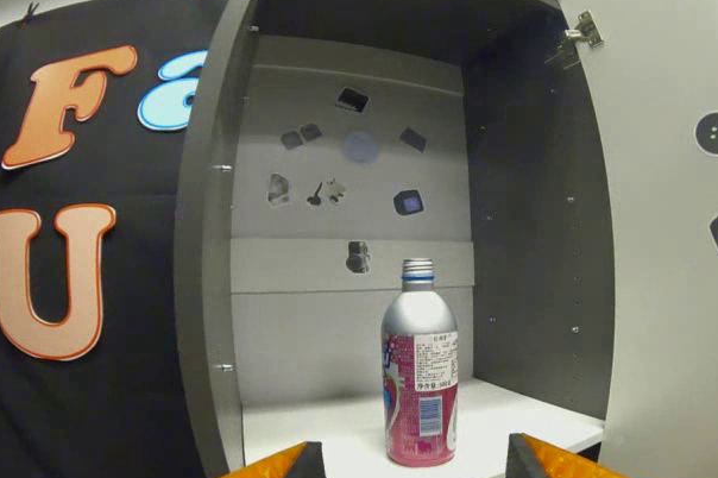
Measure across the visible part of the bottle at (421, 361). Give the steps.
True span ~ 5.9 cm
Endpoints: (382, 363), (456, 361)
Span in pixels = sqrt((456 - 382)**2 + (363 - 361)**2) = 74 px
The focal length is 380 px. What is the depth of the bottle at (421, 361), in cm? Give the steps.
Distance from the camera = focal length * true span / span in pixels = 380 * 5.9 / 74 = 30.3 cm
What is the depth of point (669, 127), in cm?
25.5
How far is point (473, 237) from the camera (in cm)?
57.7
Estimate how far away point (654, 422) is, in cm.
27.4
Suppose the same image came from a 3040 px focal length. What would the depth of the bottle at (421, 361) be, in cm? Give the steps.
Distance from the camera = focal length * true span / span in pixels = 3040 * 5.9 / 74 = 242.4 cm
